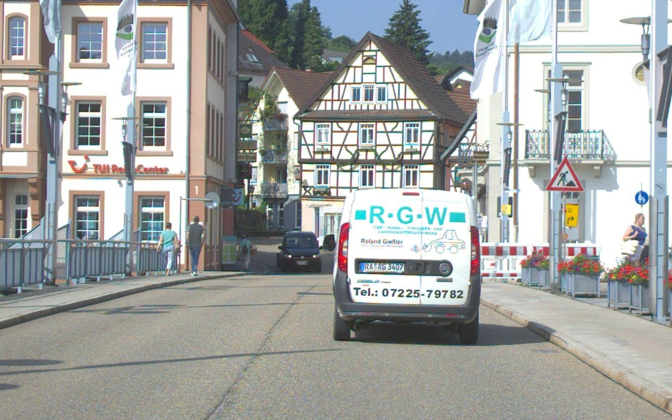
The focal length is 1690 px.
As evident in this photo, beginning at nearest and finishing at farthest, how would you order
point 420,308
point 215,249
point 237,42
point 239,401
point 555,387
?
point 239,401
point 555,387
point 420,308
point 215,249
point 237,42

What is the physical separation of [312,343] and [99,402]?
653 cm

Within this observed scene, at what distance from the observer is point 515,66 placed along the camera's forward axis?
48.7 metres

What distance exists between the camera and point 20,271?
102 feet

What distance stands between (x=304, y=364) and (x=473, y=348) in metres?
3.30

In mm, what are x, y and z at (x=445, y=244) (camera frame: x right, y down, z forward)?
(1268, 400, 19638)

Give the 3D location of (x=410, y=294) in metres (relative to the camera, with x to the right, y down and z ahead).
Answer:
(0.87, 0.97, 19.59)

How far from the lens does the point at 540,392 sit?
14.2 metres

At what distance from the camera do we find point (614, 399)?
13831 millimetres

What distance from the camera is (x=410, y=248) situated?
19.6m

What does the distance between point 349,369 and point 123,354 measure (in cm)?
257

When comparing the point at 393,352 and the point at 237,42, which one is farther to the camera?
the point at 237,42

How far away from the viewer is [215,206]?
62565 millimetres

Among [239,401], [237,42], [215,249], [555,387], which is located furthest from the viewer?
[237,42]

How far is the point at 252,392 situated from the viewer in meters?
13.6

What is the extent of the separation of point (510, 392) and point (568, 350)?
15.6 feet

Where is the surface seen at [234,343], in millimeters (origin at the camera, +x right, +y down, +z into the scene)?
(-1119, 1463, 18645)

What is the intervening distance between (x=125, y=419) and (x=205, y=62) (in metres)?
51.7

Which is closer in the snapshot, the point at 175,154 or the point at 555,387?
the point at 555,387

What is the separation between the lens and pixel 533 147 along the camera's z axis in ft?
173

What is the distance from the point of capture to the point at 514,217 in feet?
173

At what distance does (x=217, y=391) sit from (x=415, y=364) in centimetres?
346

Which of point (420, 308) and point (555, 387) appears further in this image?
point (420, 308)
